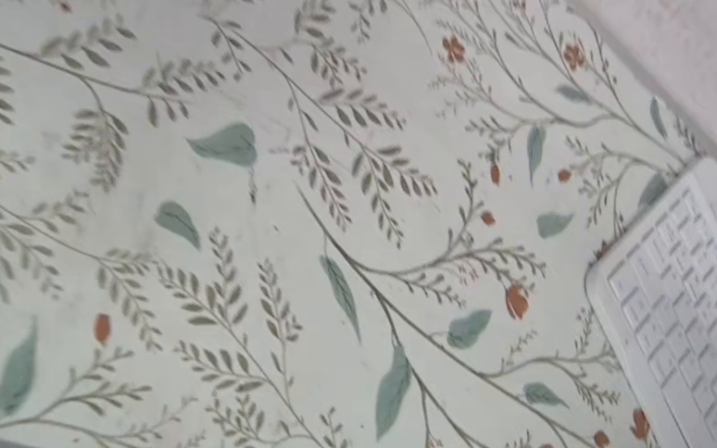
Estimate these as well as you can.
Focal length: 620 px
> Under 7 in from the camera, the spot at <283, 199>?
No.
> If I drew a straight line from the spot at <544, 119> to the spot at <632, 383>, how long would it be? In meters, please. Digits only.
0.136
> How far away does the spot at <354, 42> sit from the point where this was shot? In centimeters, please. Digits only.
28.7
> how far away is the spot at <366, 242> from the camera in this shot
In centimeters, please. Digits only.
28.2
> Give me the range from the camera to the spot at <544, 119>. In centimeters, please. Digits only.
34.6
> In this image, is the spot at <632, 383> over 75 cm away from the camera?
No.
